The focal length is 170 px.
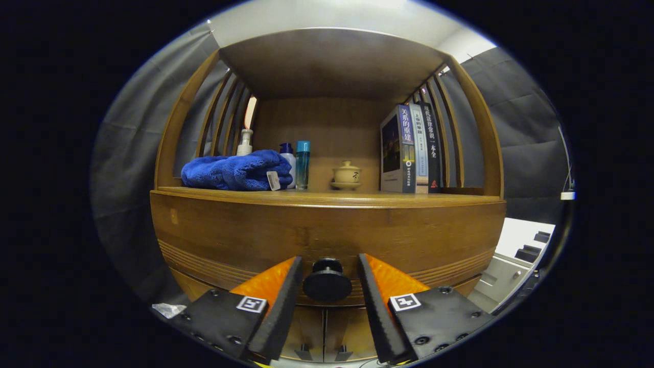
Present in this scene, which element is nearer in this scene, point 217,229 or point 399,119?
point 217,229

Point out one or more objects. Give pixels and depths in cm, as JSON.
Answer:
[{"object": "worktop", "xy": [327, 198], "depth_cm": 16.0}, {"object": "pump bottle", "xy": [287, 165], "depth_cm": 32.6}, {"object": "round knob", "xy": [327, 279], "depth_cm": 10.7}, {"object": "folded blue towel", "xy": [235, 170], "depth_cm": 18.7}, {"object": "drawer", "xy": [327, 235], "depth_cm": 14.7}, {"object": "small lidded cup", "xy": [347, 174], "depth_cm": 42.9}]

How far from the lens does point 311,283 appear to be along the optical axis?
0.349 feet

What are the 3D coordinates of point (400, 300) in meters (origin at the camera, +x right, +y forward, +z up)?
(0.036, 0.063, -0.066)

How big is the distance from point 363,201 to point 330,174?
0.374 meters

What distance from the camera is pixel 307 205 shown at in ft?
0.493

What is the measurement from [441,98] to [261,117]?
57.3 cm

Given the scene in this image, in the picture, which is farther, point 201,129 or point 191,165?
point 201,129

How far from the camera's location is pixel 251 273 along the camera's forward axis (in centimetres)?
14.2

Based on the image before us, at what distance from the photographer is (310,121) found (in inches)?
20.30

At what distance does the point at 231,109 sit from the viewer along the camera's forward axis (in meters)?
0.339

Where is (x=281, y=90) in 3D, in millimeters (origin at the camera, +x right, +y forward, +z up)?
(-168, 452, 388)

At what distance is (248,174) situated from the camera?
8.23 inches

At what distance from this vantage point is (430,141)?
33.5 cm

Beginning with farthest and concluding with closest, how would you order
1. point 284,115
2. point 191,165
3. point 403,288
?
point 284,115 > point 191,165 > point 403,288

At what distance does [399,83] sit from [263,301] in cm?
59.9

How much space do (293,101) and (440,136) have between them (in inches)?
19.44

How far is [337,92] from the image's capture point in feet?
1.571
